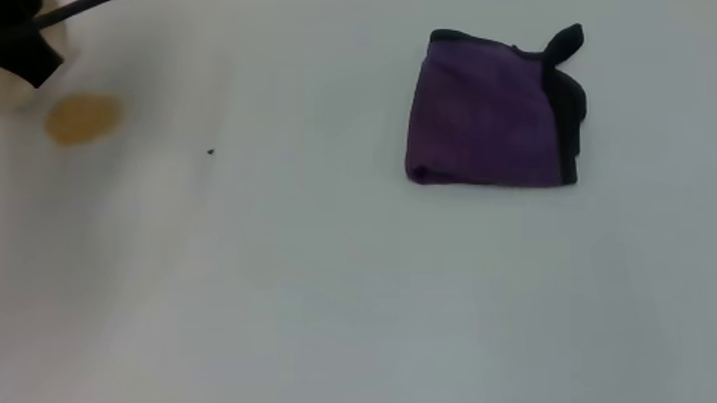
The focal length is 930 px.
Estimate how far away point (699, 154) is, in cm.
60.9
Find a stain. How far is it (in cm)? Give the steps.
Position in the image: (81, 119)
Edges: (44, 126), (120, 111)
Apparent size = √((120 − 44)² + (126 − 111)²) = 77 px
Real size ≈ 4.9 cm
Depth = focal length × real size ÷ apparent size = 930 × 4.9 ÷ 77 = 59.2 cm
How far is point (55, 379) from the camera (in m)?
0.517
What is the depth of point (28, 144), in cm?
60.5
